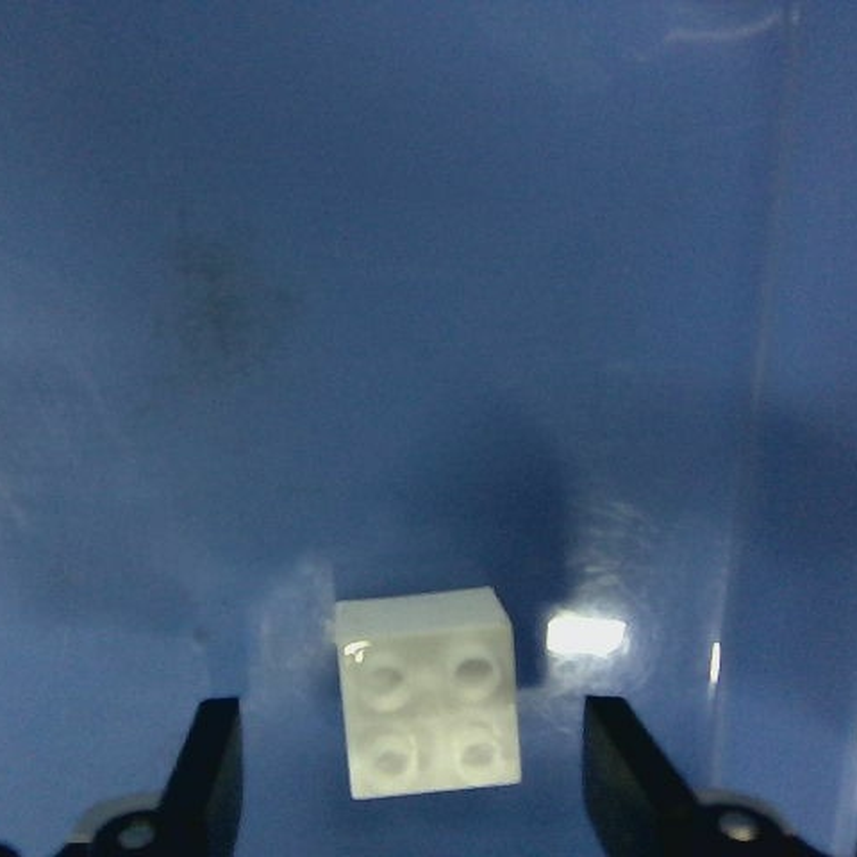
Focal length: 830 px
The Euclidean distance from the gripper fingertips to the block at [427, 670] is 0.015 m.
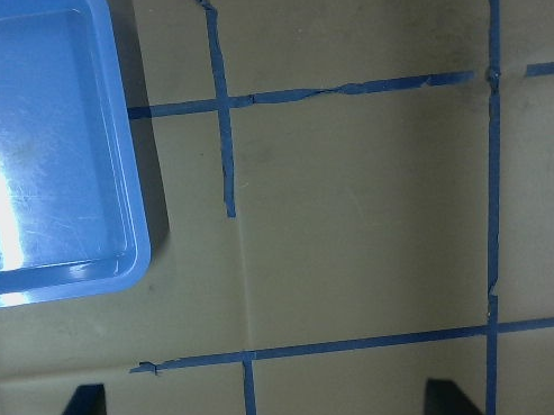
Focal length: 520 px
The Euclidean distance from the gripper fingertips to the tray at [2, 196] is 0.378 m.
